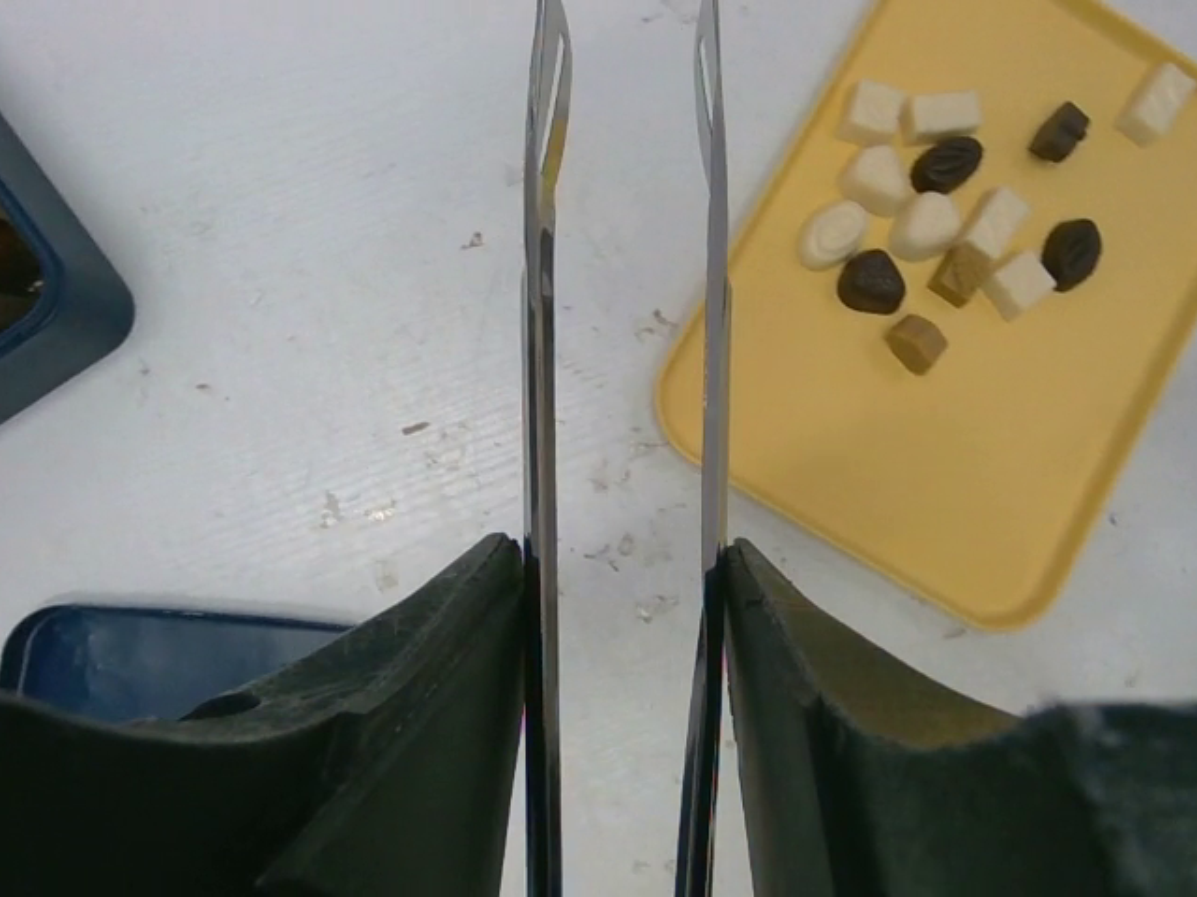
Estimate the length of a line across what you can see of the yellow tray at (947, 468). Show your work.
Physical size ≈ 22.2 cm
Edges: (774, 174), (1163, 380)
Size in the image = √((1163 - 774)² + (380 - 174)²) = 440 px
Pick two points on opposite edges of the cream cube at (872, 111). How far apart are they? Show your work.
Physical size ≈ 2.9 cm
Edges: (863, 145), (880, 84)
Size in the image = √((880 - 863)² + (145 - 84)²) = 63 px
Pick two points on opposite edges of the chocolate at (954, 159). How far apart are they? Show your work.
Physical size ≈ 3.7 cm
Edges: (915, 188), (979, 142)
Size in the image = √((979 - 915)² + (188 - 142)²) = 79 px
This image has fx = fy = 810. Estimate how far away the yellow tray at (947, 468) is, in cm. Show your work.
Depth = focal length · physical size / size in the image = 810 · 22.2 / 440 = 40.9 cm
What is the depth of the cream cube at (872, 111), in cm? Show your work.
Depth = focal length · physical size / size in the image = 810 · 2.9 / 63 = 37.3 cm
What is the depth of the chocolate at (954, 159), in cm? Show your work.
Depth = focal length · physical size / size in the image = 810 · 3.7 / 79 = 37.9 cm
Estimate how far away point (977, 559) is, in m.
0.397
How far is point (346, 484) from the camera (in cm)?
37.3
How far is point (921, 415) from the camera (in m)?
0.397
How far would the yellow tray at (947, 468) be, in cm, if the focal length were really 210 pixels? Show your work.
Depth = focal length · physical size / size in the image = 210 · 22.2 / 440 = 10.6 cm
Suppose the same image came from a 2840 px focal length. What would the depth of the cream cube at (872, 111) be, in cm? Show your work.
Depth = focal length · physical size / size in the image = 2840 · 2.9 / 63 = 130.7 cm
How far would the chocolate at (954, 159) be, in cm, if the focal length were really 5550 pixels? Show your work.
Depth = focal length · physical size / size in the image = 5550 · 3.7 / 79 = 259.9 cm
